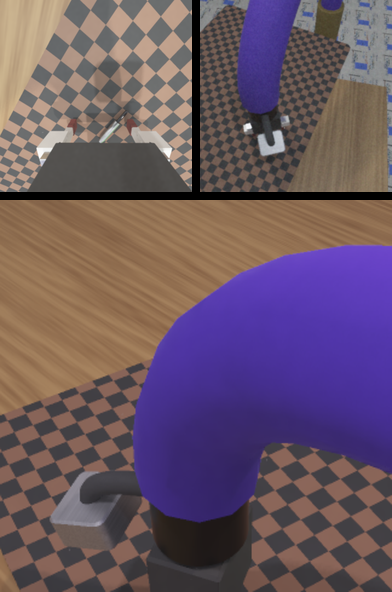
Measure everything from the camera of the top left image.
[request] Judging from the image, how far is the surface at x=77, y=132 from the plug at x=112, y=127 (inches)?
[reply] 1.9 inches.
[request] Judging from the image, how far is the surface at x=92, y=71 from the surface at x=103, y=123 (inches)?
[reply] 2.7 inches.
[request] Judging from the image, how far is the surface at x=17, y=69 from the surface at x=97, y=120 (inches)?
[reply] 4.3 inches.
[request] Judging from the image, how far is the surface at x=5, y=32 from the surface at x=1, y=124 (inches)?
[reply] 4.5 inches.
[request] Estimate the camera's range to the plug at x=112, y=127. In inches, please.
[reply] 4.0 inches.
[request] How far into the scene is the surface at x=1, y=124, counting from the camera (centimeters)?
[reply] 11.7 centimeters.
